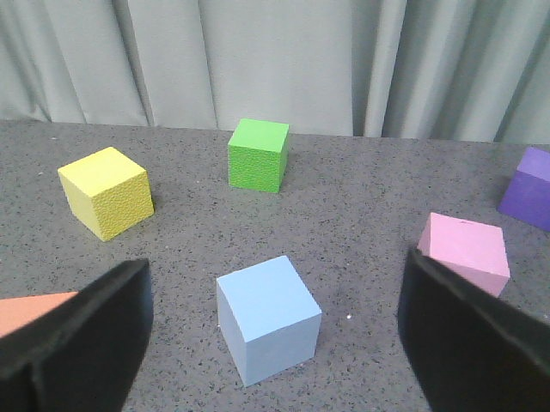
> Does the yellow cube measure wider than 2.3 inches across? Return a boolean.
True
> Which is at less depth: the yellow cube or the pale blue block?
pale blue block
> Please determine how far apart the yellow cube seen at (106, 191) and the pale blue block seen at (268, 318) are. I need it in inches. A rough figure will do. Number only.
8
